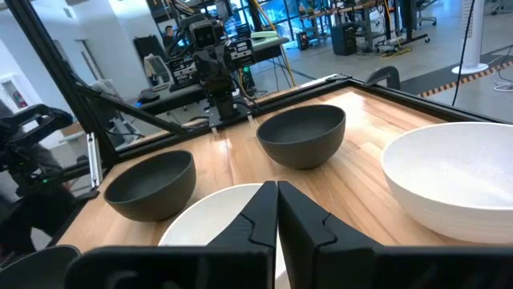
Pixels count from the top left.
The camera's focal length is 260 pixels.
Q1. Would the white bowl at [447, 160] appear on the left or right if this photo were shown unmirrored?
[a] right
[b] left
A1. a

Q2. Which vertical rule-of-thirds line is the top black bowl at [36, 272] farther from: right or left?
[a] right
[b] left
A2. a

